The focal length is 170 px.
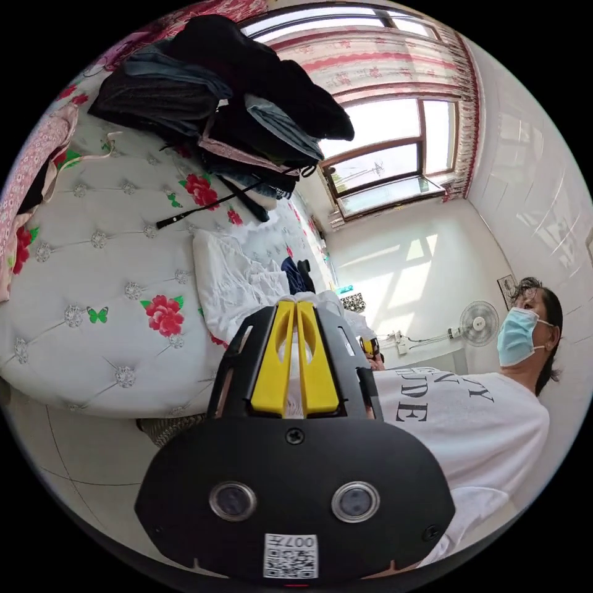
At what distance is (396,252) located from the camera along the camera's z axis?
9.750 feet

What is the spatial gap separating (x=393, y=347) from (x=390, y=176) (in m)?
3.38

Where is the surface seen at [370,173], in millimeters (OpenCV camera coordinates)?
(1436, -2545, 2738)

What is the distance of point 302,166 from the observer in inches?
27.98

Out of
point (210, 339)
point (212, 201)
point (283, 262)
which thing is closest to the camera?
point (210, 339)

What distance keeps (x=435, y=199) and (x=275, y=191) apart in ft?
12.84

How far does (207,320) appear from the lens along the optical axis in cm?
48.7

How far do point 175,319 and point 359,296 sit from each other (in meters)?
2.99

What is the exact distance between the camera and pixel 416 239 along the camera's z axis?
9.285 ft

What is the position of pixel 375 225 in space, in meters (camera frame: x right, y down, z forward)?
(1.595, -1.586, 3.234)

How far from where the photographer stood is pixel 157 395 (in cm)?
27.9

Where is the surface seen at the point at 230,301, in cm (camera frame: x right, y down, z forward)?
(-23.8, -0.2, 57.8)

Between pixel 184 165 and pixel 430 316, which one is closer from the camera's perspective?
pixel 184 165

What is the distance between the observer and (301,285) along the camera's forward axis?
128.5 cm

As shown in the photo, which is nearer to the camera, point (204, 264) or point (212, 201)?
point (204, 264)

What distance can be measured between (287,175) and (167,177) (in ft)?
1.83

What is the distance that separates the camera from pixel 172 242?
43.8cm

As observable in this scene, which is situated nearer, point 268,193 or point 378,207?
point 268,193

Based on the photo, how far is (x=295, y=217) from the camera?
202.1 centimetres

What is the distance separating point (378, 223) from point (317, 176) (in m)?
1.59

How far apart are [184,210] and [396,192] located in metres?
3.86

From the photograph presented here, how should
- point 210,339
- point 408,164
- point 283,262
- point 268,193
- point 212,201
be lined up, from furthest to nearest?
point 408,164
point 283,262
point 268,193
point 212,201
point 210,339

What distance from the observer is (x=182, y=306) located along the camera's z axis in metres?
0.43
